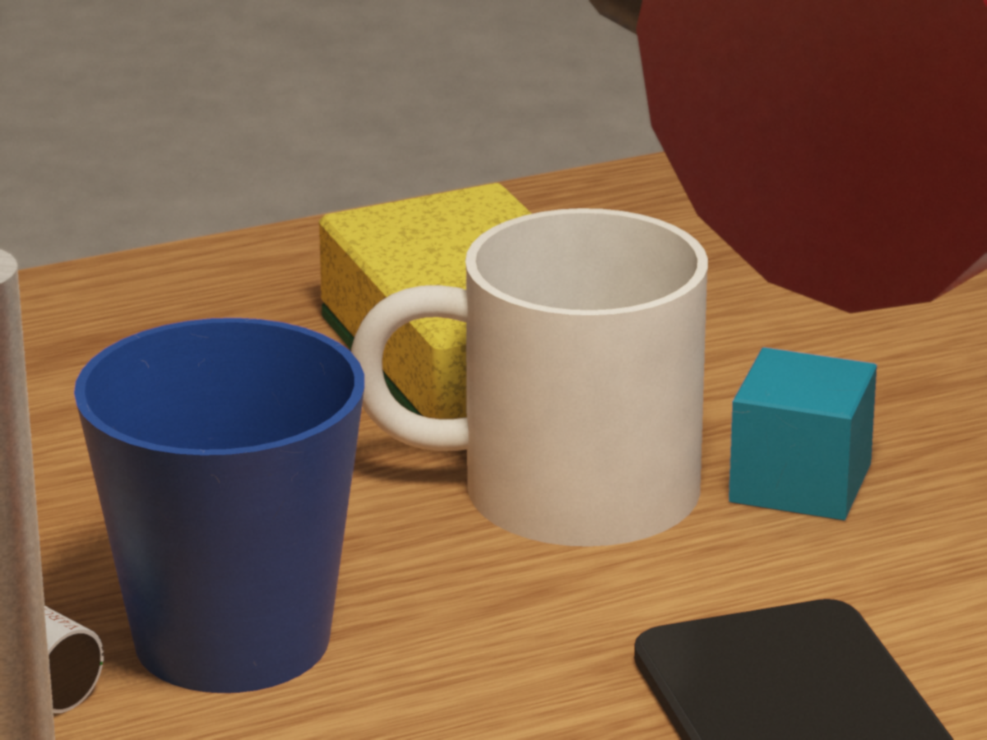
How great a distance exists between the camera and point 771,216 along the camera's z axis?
1.670 ft

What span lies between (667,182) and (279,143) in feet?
5.080

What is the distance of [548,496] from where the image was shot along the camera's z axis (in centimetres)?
100.5

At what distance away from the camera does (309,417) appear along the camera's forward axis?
958 mm

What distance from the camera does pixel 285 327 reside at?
95.4cm

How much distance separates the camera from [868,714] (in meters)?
0.913

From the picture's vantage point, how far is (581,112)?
2.832m

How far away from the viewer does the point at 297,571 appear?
0.922 m

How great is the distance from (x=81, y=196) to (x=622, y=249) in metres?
1.687

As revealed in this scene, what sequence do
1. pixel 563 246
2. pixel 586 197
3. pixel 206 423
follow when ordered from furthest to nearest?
pixel 586 197
pixel 563 246
pixel 206 423

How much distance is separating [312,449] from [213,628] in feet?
0.211

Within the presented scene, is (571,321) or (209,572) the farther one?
(571,321)

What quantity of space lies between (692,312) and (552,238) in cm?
6.7

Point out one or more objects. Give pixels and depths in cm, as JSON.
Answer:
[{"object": "mug", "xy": [566, 380], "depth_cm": 98.4}]

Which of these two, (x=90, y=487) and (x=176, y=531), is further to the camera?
(x=90, y=487)

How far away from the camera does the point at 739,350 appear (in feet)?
3.697

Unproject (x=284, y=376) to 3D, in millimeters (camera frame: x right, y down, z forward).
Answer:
(-62, 2, 959)

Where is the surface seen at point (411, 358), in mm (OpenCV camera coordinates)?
(-27, -4, 1069)
